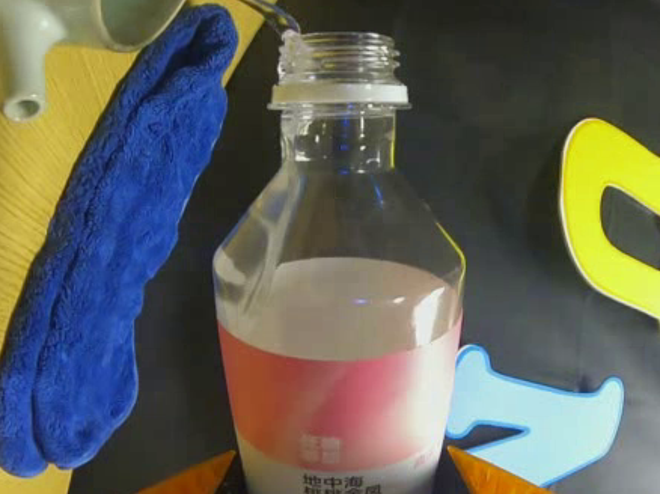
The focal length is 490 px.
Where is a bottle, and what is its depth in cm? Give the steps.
Location: (338, 259)
Endpoints: (218, 312), (460, 317)
Apparent span = √((460 − 218)² + (317 − 312)²) = 242 px
Physical span ≈ 5.0 cm
Depth = focal length × physical span / apparent span = 490 × 5.0 / 242 = 10.1 cm
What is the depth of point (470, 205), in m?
0.547
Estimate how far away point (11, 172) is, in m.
0.189
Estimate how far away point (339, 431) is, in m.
0.093
